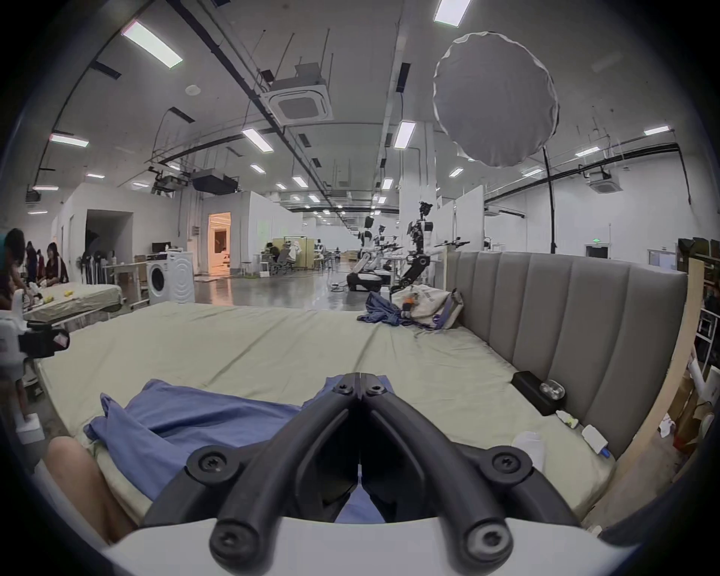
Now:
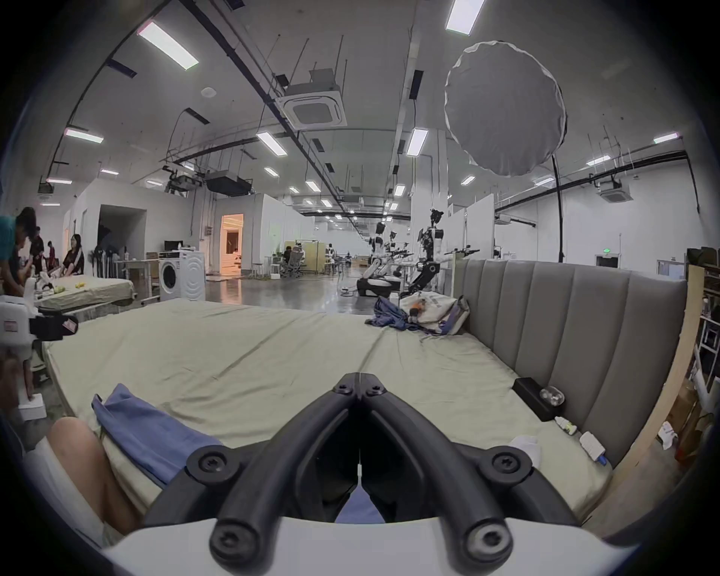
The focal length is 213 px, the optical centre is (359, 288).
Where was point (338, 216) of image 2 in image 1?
[325, 211]
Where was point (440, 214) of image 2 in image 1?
[429, 206]
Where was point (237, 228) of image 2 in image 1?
[224, 227]
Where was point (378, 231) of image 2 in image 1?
[367, 225]
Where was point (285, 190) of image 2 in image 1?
[272, 186]
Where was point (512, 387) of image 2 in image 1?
[511, 382]
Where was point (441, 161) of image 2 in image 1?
[429, 154]
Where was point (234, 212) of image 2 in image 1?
[221, 211]
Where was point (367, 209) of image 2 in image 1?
[355, 203]
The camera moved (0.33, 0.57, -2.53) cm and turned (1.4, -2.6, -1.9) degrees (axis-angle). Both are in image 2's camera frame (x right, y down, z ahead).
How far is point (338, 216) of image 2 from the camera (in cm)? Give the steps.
In image 1: (325, 211)
Lens distortion: small
Without the rotation = (325, 211) rotated by (-1.4, 2.6, 1.9) degrees = (338, 216)
Parallax in x = 338 − 338 = 0 px, too small to triangulate
Estimated depth ≈ 784.9 cm
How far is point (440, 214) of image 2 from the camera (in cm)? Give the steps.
In image 1: (429, 206)
Lens distortion: small
Without the rotation = (429, 206) rotated by (-1.4, 2.6, 1.9) degrees = (442, 213)
Parallax in x = 442 − 440 = 2 px, too small to triangulate
Estimated depth ≈ 266.0 cm
